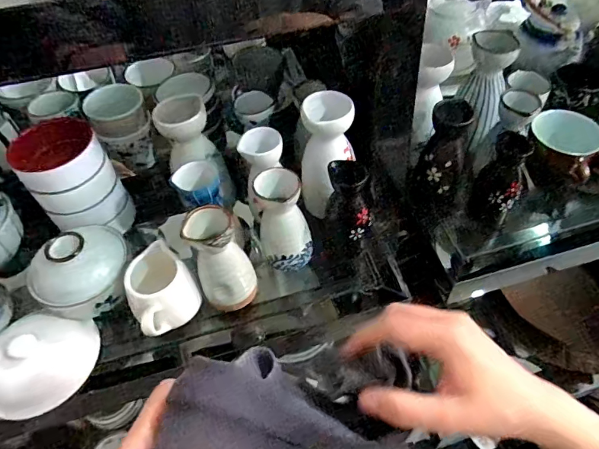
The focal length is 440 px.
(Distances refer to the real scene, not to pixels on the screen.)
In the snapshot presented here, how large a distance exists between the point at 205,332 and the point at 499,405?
42.1 centimetres

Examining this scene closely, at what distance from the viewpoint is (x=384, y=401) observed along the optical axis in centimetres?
27.2

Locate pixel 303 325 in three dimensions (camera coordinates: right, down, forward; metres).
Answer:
(0.006, 0.150, 0.658)

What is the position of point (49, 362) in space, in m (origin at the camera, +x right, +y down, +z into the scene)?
(-0.265, 0.147, 0.488)

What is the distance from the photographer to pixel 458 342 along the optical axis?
0.935 feet

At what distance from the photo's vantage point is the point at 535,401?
0.273 meters

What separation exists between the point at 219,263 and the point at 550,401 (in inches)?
13.15

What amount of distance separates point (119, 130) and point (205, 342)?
31.9 cm

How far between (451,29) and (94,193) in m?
0.602

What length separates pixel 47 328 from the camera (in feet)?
1.643

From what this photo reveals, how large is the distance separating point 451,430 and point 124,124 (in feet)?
1.860

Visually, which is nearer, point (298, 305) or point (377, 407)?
point (377, 407)

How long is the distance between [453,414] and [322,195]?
0.336 m

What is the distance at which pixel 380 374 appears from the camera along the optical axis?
0.929 feet

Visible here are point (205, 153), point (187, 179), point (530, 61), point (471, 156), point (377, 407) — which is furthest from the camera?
point (530, 61)

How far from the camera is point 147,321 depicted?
0.451 metres

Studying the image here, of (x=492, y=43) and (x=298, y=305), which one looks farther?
(x=298, y=305)

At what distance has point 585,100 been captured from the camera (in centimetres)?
64.0

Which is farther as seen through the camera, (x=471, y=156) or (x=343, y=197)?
(x=471, y=156)

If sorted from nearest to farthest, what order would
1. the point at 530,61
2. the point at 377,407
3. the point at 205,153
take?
the point at 377,407 → the point at 205,153 → the point at 530,61

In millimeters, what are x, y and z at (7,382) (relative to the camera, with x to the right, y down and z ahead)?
(-295, 161, 468)

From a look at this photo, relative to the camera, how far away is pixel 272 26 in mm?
630

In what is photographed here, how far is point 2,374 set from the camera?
47.0 centimetres
